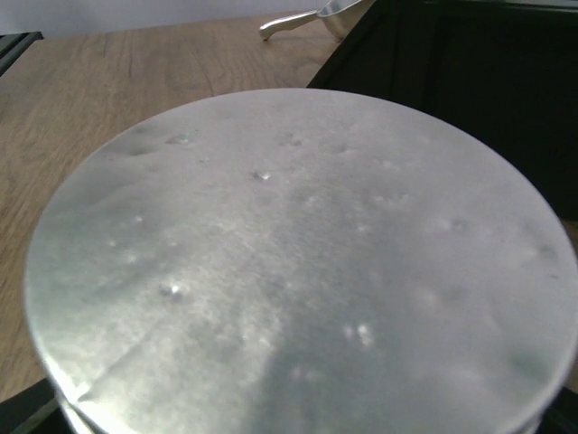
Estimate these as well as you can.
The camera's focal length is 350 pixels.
The spot at pixel 237,179 or the spot at pixel 424,16: which one is nearer the camera?
A: the spot at pixel 237,179
B: the spot at pixel 424,16
Answer: A: the spot at pixel 237,179
distance from the spot at pixel 83,222 to the spot at pixel 270,34?
A: 184mm
B: 380mm
Answer: B: 380mm
Let me know the depth of the spot at pixel 83,222.
A: 80mm
B: 53mm
Answer: B: 53mm
Can you measure the spot at pixel 440,24 to the spot at pixel 237,179?
A: 68mm
B: 327mm
C: 194mm
D: 114mm
Answer: D: 114mm
For the spot at pixel 270,34 and the spot at pixel 242,284, which is farther from the camera?
A: the spot at pixel 270,34
B: the spot at pixel 242,284
Answer: A: the spot at pixel 270,34
